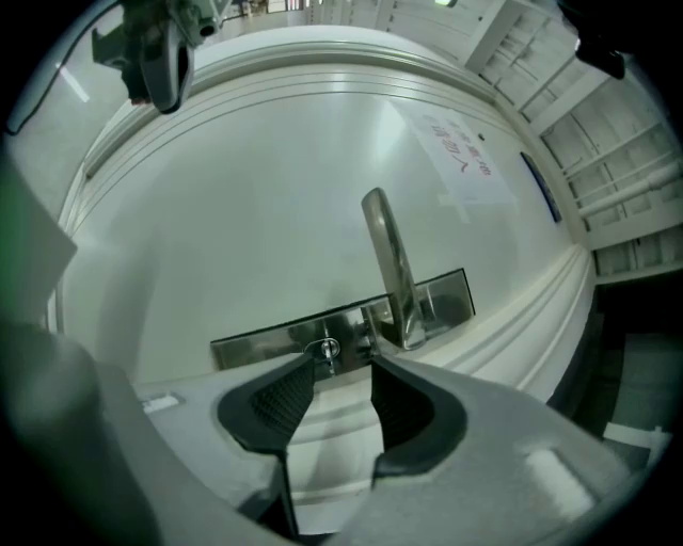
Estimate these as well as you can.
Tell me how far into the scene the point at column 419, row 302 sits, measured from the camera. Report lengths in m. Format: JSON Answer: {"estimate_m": 0.174}
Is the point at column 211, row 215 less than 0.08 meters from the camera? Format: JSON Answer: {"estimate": false}
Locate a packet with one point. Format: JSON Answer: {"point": null}
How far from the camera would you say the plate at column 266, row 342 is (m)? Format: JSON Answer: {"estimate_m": 0.151}
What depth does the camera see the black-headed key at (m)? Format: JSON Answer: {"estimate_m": null}
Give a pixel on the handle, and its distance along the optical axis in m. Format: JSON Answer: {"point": [388, 267], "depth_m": 0.118}
